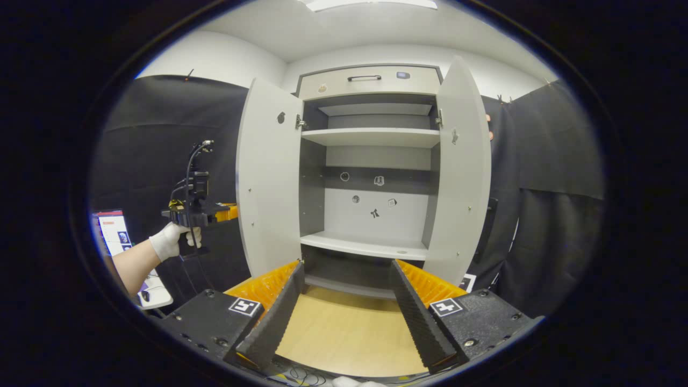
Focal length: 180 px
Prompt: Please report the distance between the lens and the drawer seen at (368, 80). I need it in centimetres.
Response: About 47.8 centimetres.

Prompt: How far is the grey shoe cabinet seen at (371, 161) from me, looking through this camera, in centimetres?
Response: About 85.2 centimetres.

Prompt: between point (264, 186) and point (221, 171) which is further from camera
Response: Point (221, 171).

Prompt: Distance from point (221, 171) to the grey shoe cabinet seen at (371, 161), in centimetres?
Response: About 93.1 centimetres.

